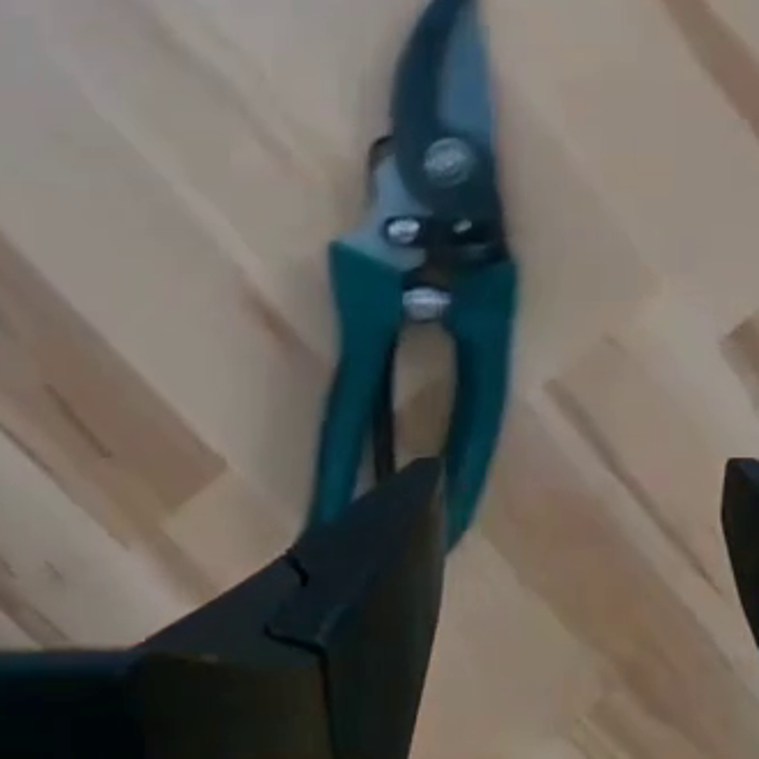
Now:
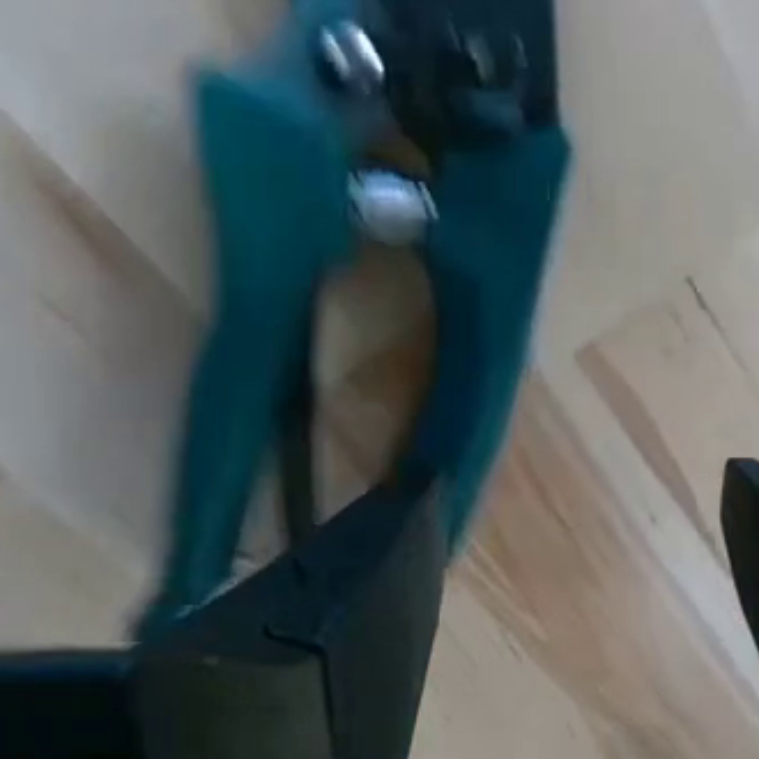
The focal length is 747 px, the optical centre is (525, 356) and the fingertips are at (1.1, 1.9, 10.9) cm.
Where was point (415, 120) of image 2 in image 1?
[435, 259]
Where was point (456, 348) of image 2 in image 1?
[468, 381]
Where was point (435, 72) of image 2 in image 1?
[442, 235]
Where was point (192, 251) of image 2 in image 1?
[327, 334]
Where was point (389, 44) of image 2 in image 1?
[422, 221]
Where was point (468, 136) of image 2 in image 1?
[462, 266]
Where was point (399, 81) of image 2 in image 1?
[427, 240]
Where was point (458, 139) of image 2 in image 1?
[458, 267]
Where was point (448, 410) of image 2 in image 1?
[467, 418]
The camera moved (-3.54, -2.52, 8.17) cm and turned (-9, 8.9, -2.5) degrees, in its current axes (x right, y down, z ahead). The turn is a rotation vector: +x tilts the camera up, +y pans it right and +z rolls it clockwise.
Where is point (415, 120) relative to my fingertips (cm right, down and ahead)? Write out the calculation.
Match in image 1: (435, 259)
Lens distortion: small
With the camera's turn undone = (435, 259) rotated by (9, -8.9, 2.5) degrees = (316, 124)
Parallax in x = 316 - 415 = -99 px
Pixels from centre = 316 - 525 = -209 px
Depth = (focal length * move right - pixels from centre * move ahead) / parallax = (747 * (-3.54) - (-209) * 8.17) / (-99) = (-2644.38 - (-1707.53)) / (-99) = -936.85 / (-99) = 9.5 cm
Right of the camera = (x - centre x) * depth / focal length = (415 - 525) * 9.5 / 747 = -1.4 cm
Down from the camera = (y - centre y) * depth / focal length = (120 - 356) * 9.5 / 747 = -3.0 cm
Offset = (right, down, depth) - fingertips = (-1.4, -3.0, 9.5) - (1.1, 1.9, 10.9) = (-2.5, -4.9, -1.4) cm
Between the fingers? no
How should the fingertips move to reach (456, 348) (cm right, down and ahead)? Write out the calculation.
Match in image 1: (468, 381)
Lens distortion: small
With the camera's turn undone = (468, 381) rotated by (9, -8.9, 2.5) degrees = (349, 257)
Parallax in x = 349 - 456 = -107 px
Pixels from centre = 349 - 525 = -176 px
Depth = (focal length * move right - pixels from centre * move ahead) / parallax = (747 * (-3.54) - (-176) * 8.17) / (-107) = (-2644.38 - (-1437.92)) / (-107) = -1206.46 / (-107) = 11.3 cm
Right of the camera = (x - centre x) * depth / focal length = (456 - 525) * 11.3 / 747 = -1.0 cm
Down from the camera = (y - centre y) * depth / focal length = (348 - 356) * 11.3 / 747 = -0.1 cm
Offset = (right, down, depth) - fingertips = (-1.0, -0.1, 11.3) - (1.1, 1.9, 10.9) = (-2.1, -2.0, 0.4) cm
Between the fingers? maybe
